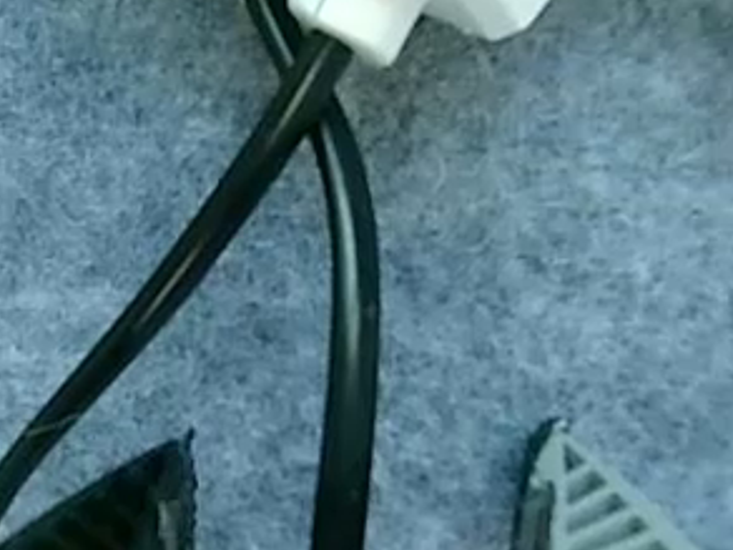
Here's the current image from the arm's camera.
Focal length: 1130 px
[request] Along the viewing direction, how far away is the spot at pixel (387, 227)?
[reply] 0.122 meters
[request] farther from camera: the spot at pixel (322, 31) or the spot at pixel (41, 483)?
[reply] the spot at pixel (41, 483)
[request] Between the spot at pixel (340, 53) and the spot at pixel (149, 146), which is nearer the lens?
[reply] the spot at pixel (340, 53)
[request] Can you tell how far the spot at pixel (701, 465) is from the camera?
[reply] 0.120 meters
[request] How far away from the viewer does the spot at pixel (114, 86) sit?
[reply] 0.126 meters
